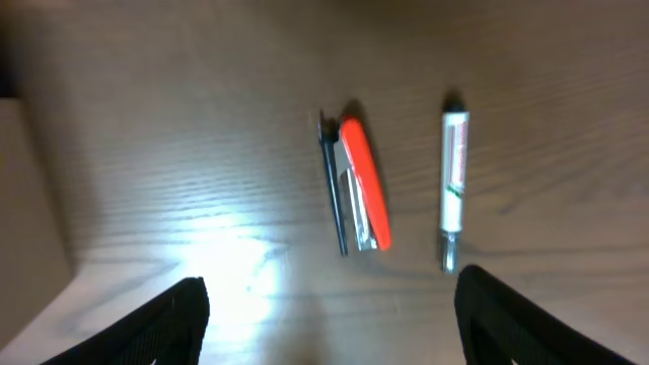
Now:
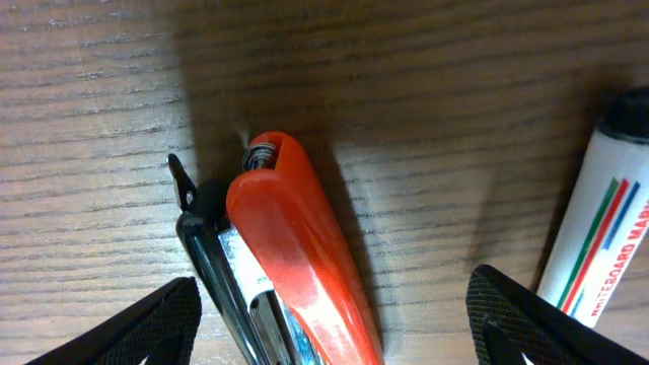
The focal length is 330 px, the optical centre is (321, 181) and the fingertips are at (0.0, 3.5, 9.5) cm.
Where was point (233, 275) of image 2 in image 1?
[336, 165]
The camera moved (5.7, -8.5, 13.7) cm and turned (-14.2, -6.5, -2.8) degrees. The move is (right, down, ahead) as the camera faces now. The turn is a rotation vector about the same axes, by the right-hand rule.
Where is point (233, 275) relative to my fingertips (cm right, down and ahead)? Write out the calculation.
Match in image 1: (336, 165)
Lens distortion: small
Corrected for the turn = (336, 165) rotated by (14.2, 6.5, 2.8) degrees = (378, 81)
Shift in y = 81 - 275 = -194 px
Pixels from centre = 81 - 181 = -100 px
Depth = (focal length * move down - pixels from centre * move ahead) / shift = (330 * (-8.5) - (-100) * 13.7) / (-194) = (-2805 - (-1370)) / (-194) = -1435 / (-194) = 7.4 cm
Right of the camera = (x - centre x) * depth / focal length = (233 - 321) * 7.4 / 330 = -2.0 cm
Down from the camera = (y - centre y) * depth / focal length = (275 - 181) * 7.4 / 330 = 2.1 cm
From the fingertips = (right, down, depth) - fingertips = (-2.0, 2.1, 7.4) - (0.0, 3.5, 9.5) = (-2.0, -1.4, -2.1) cm
Between the fingers? no
